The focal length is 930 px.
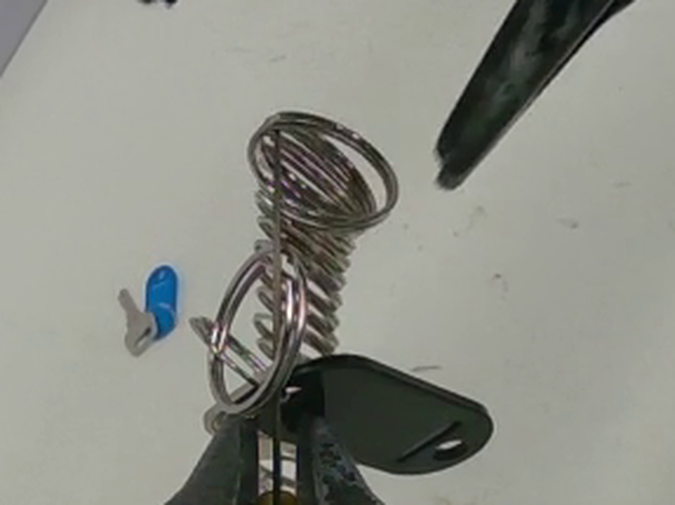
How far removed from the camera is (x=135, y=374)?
515 mm

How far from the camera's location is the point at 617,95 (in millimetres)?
476

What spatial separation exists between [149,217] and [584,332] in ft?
0.957

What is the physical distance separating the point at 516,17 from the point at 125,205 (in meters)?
0.526

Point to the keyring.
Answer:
[311,231]

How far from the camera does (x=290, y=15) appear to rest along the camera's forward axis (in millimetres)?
632

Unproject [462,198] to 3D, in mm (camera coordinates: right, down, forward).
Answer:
(64, -27, 483)

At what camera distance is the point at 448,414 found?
15.7cm

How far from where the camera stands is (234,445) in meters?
0.123

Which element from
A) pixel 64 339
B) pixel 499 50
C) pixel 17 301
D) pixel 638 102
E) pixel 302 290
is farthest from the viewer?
pixel 17 301

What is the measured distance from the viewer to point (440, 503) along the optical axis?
0.395m

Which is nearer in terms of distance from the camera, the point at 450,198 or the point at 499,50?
the point at 499,50

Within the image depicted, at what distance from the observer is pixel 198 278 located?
0.533 m

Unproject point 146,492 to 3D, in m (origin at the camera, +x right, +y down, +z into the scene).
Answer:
(-0.099, 0.124, 0.466)

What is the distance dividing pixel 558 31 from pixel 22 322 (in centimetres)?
54.0

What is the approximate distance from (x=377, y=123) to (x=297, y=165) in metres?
0.398

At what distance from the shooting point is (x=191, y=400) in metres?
0.488

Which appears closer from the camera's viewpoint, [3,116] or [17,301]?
[17,301]
